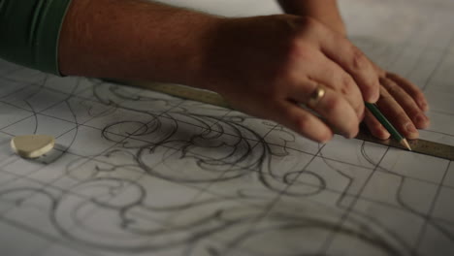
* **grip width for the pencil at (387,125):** 0.006 m
